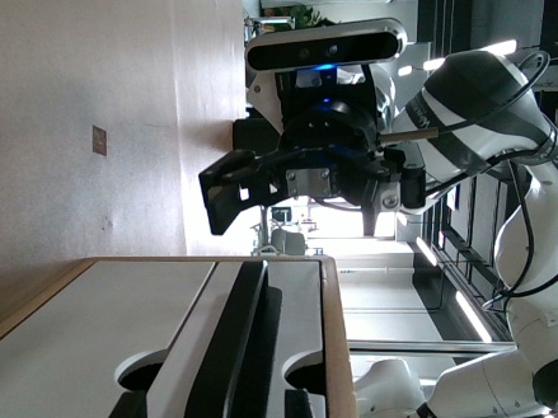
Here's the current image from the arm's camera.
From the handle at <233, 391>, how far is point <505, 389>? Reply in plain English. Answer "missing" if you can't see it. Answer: roughly 25.7 inches
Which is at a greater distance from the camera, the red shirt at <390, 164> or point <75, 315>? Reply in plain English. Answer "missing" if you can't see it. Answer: missing
